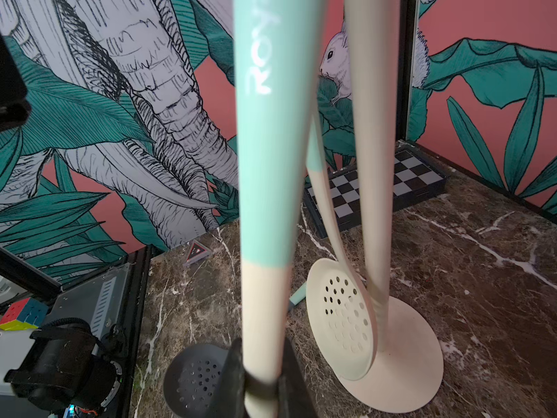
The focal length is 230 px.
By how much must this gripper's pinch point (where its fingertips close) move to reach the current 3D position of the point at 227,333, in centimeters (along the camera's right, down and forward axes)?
(-8.1, 14.7, 29.8)

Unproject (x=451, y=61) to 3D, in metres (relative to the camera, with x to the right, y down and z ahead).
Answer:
(0.318, -0.255, 0.472)

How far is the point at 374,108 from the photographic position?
4.63 inches

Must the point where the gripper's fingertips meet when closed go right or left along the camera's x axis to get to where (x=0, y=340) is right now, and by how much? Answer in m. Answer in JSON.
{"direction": "left", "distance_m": 0.352}

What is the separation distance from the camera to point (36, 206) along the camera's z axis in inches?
18.39

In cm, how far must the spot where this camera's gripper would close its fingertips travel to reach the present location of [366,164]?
10.6

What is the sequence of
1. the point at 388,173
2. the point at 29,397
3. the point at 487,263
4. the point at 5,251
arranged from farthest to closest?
the point at 5,251 → the point at 487,263 → the point at 29,397 → the point at 388,173

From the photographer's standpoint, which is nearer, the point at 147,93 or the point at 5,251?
the point at 147,93

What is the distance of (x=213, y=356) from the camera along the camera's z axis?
358mm

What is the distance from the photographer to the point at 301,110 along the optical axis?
0.05m

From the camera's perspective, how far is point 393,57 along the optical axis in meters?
0.10

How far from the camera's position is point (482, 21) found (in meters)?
0.41

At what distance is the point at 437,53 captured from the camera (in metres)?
0.49

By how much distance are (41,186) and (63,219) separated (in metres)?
0.08

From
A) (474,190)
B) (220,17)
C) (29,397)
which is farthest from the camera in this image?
(474,190)

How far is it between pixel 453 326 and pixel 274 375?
354 mm

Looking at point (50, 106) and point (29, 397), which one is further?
point (50, 106)

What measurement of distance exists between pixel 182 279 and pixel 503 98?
2.166 ft

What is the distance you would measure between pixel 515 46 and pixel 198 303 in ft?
2.11

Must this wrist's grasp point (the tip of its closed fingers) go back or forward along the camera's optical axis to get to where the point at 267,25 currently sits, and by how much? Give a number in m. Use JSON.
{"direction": "back", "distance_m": 0.052}

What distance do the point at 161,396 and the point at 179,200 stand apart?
0.38m

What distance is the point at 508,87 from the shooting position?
1.337 feet

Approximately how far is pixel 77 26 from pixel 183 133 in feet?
0.70

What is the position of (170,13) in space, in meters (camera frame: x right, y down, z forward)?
(-0.181, -0.304, 0.382)

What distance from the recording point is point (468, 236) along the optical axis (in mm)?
403

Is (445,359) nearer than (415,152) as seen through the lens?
Yes

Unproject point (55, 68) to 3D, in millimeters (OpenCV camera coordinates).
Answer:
(-374, -220, 363)
